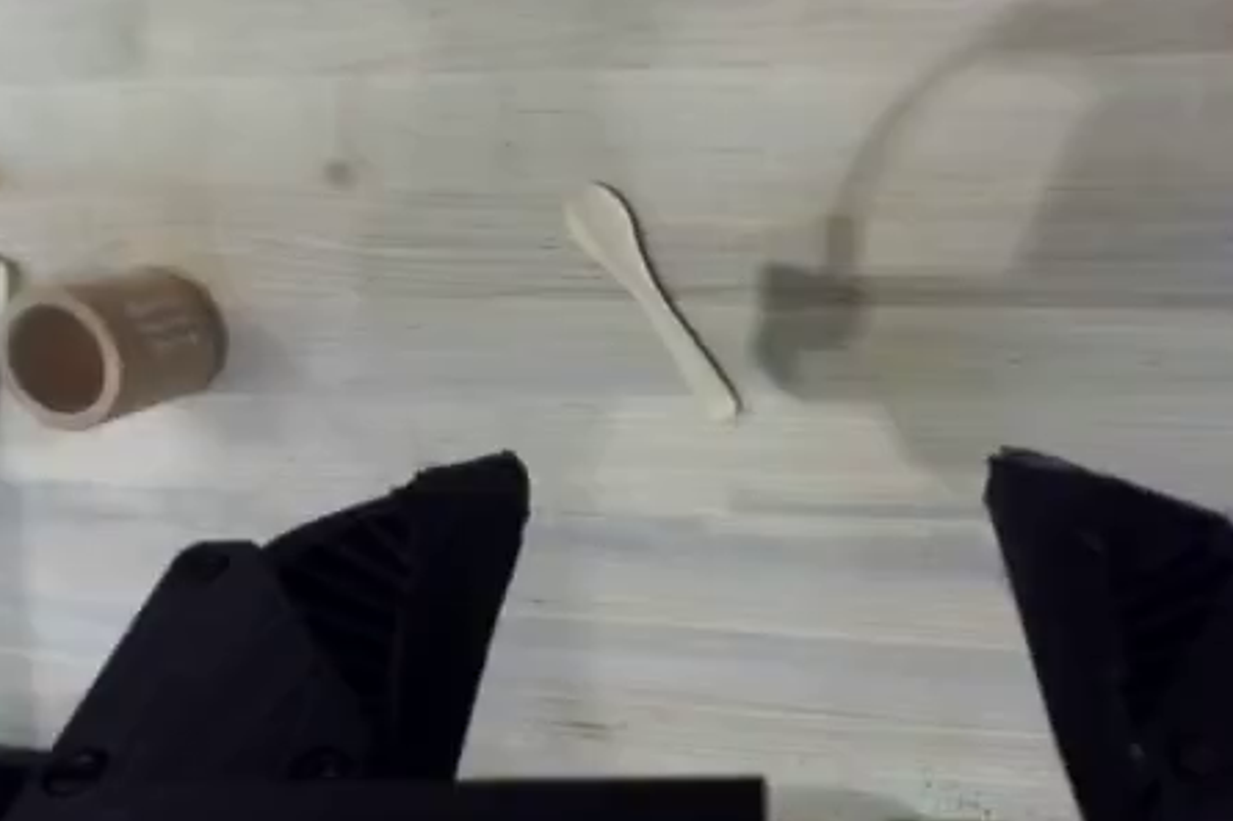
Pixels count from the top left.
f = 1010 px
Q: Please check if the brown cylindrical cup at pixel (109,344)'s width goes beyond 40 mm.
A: Yep.
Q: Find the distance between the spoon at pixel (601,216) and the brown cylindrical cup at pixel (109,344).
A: Approx. 19.9 cm.
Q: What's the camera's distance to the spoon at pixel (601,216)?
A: Approx. 40.6 cm.
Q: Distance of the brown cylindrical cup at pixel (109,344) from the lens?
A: Approx. 39.7 cm.
